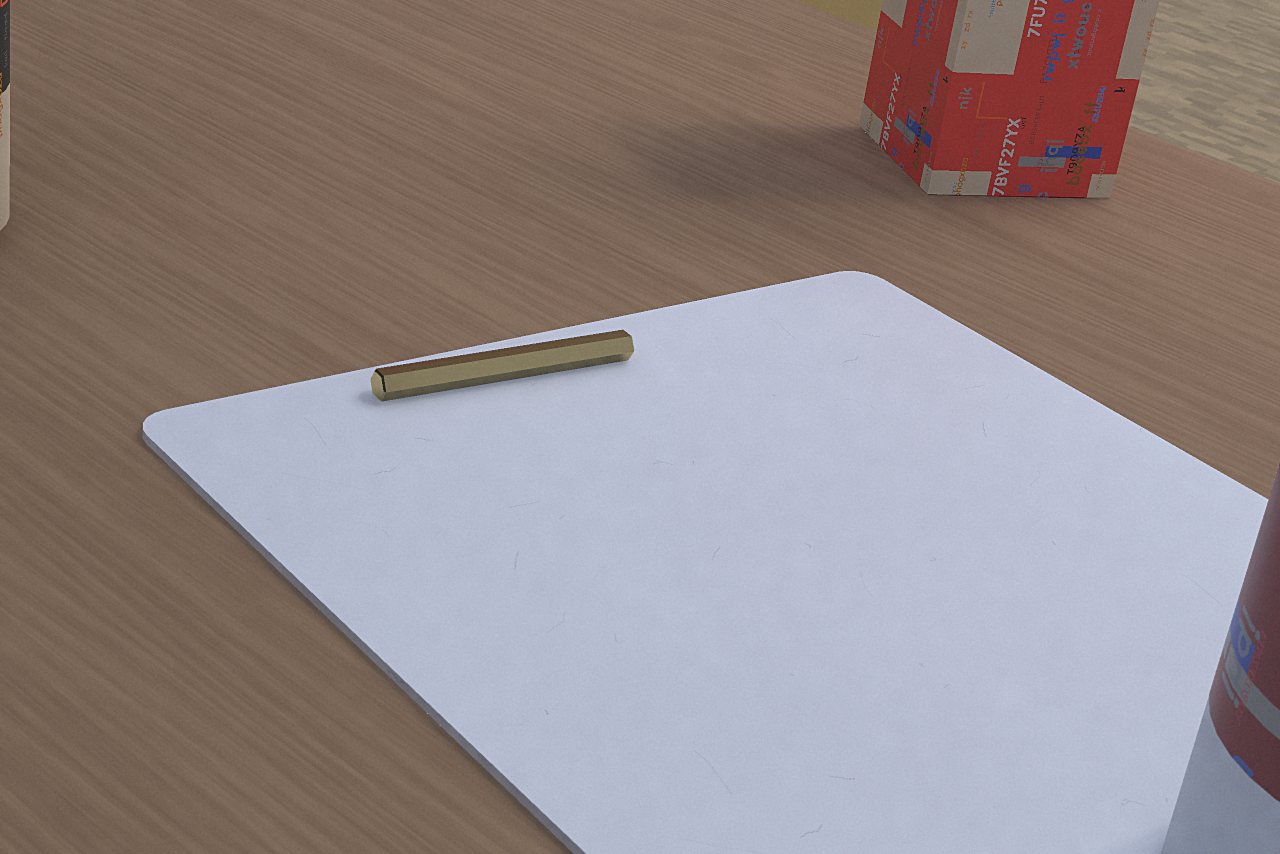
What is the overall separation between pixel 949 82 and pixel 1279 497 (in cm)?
38.0

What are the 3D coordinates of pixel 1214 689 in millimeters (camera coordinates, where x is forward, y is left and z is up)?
(415, -109, -50)

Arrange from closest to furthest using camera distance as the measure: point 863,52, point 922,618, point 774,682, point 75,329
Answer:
point 774,682
point 922,618
point 75,329
point 863,52

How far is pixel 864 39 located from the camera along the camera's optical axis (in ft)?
3.033

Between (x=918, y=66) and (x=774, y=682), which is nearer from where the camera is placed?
(x=774, y=682)

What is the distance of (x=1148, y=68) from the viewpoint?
163.74 inches

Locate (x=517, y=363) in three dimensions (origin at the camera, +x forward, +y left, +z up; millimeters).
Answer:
(587, 33, 17)

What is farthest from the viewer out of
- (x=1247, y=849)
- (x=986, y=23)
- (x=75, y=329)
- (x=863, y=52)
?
(x=863, y=52)

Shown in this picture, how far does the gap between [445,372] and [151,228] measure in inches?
5.15

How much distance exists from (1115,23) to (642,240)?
191 millimetres

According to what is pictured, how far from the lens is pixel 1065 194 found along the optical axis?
0.782 m

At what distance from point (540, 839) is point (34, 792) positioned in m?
0.097

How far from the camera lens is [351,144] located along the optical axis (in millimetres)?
736

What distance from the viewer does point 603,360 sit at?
0.604m

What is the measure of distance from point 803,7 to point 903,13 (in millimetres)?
177

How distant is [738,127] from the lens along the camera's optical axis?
2.637ft

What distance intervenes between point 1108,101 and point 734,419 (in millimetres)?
255

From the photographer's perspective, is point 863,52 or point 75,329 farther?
point 863,52

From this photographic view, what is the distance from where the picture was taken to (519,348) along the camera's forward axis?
59.0 cm

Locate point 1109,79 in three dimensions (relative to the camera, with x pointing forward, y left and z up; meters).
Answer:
(0.764, -0.164, 0.122)

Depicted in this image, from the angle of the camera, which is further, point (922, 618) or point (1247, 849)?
point (922, 618)

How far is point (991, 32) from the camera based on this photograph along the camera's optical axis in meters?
0.742

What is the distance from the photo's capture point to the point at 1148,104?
3955mm
